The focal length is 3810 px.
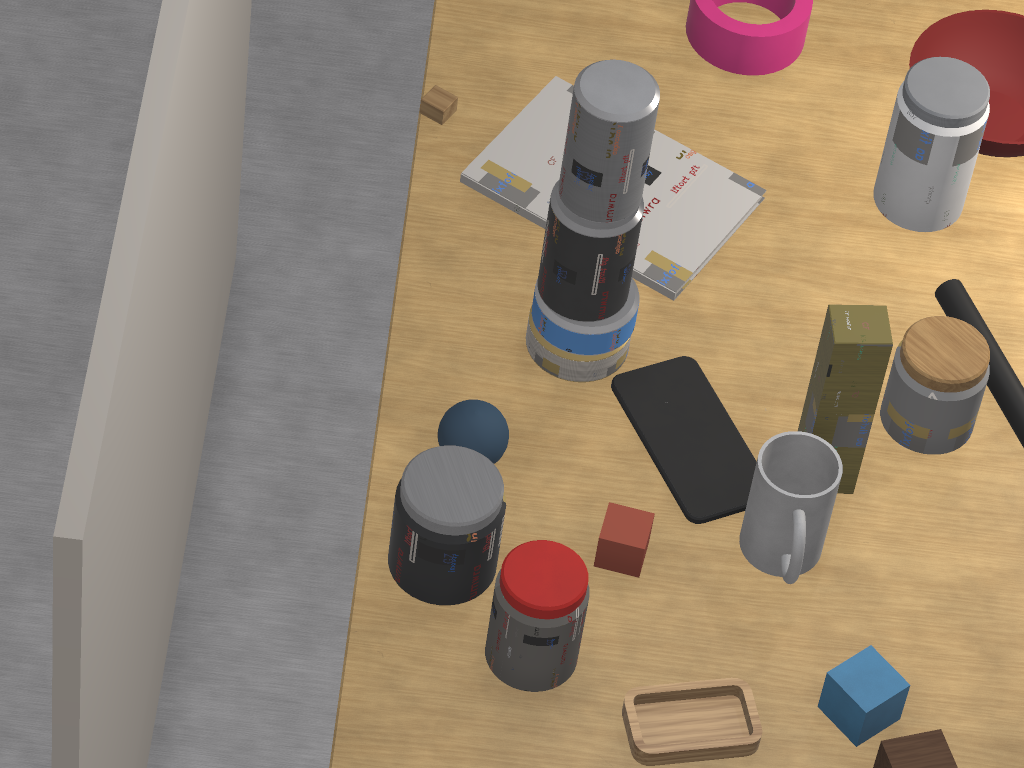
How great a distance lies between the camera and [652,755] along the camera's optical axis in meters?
2.855

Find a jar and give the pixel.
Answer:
(932, 144)

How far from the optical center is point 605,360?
3.082 meters

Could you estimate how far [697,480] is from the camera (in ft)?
9.961

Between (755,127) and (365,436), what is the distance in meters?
0.705

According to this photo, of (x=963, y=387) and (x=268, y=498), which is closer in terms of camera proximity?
(x=963, y=387)

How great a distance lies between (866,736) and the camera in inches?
113.92

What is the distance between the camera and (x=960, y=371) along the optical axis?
3023 millimetres

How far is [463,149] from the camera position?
3.255 metres

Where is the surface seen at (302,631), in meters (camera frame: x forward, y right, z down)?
(3.683, -0.203, 0.239)

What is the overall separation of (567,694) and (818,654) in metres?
0.202

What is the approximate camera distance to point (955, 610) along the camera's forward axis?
2988 millimetres

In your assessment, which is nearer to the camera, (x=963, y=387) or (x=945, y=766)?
(x=945, y=766)

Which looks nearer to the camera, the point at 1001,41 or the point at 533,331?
the point at 533,331

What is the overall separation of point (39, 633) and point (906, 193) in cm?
98.7

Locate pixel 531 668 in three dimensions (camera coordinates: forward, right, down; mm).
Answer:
(2868, 15, 214)

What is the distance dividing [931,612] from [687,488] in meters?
0.217

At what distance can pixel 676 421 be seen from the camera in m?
3.073
